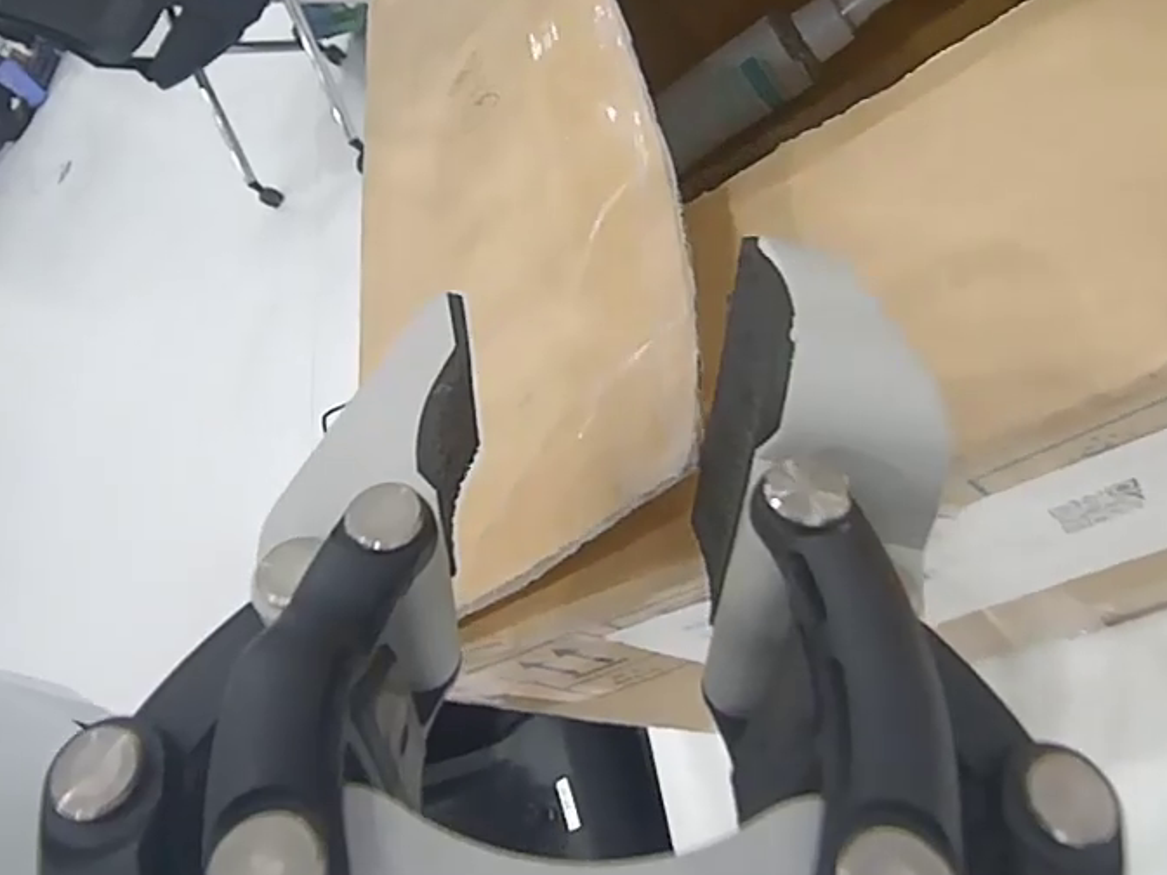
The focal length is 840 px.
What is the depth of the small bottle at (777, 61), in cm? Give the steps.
True size: about 3.6 cm
Edges: (752, 24), (799, 95)
Apparent size = sqrt((799 - 752)^2 + (95 - 24)^2) = 85 px
Distance from the camera = focal length * true size / apparent size = 840 * 3.6 / 85 = 35.6 cm
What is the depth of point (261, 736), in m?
0.065
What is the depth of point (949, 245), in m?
0.150
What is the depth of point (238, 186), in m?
2.407
